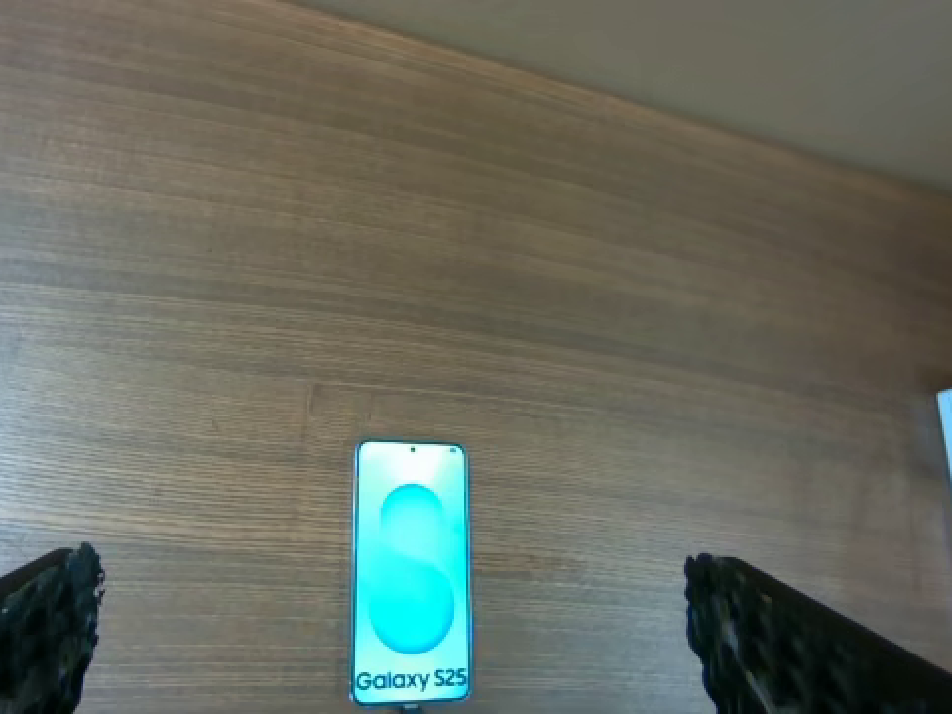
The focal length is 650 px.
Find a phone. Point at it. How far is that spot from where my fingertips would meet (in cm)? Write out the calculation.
Where the fingertips would meet: pixel (397, 586), depth ≈ 9.5 cm
Phone: pixel (409, 572), depth ≈ 37.1 cm
Forward = object depth - fingertip depth = 37.1 - 9.5 = 27.6 cm
Right of the fingertips ≈ 0.4 cm
Down from the fingertips ≈ 9.0 cm
Total distance = √(forward² + right² + down²) = √(27.6² + 0.4² + 9.0²) = 29.0 cm
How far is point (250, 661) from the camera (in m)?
0.34
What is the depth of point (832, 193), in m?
0.58
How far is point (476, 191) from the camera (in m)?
0.47
